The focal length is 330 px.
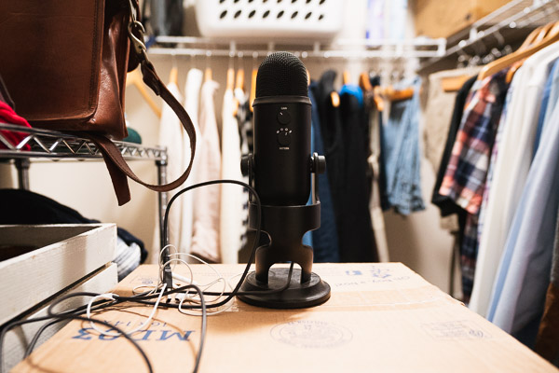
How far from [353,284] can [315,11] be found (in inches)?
37.0

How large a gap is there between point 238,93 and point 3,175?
0.79m

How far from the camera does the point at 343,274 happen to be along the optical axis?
0.58 m

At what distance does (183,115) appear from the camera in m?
0.53

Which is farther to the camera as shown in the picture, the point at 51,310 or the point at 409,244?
the point at 409,244

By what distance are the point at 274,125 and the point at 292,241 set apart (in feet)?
0.52

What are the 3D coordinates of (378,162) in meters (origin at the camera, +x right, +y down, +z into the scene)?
(0.35, -0.08, 1.16)

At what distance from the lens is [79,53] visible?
0.44 m

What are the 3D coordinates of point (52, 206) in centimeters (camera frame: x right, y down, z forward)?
(-46, 4, 66)

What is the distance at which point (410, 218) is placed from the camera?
148 cm

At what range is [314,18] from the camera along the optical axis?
1.10 meters

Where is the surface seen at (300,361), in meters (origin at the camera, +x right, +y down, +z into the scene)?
(0.02, 0.17, 0.31)

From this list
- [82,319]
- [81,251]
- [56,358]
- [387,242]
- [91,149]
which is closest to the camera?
[56,358]

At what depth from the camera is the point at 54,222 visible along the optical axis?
2.05ft

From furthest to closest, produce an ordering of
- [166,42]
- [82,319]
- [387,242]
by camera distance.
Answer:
[387,242] → [166,42] → [82,319]

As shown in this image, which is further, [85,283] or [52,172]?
[52,172]

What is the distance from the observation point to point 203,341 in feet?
1.11

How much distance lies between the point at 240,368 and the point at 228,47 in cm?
128

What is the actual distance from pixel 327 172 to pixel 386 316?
2.33ft

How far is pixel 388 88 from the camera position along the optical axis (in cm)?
129

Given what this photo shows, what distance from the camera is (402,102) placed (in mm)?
1236

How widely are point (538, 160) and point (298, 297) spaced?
1.77ft

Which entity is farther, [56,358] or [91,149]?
[91,149]
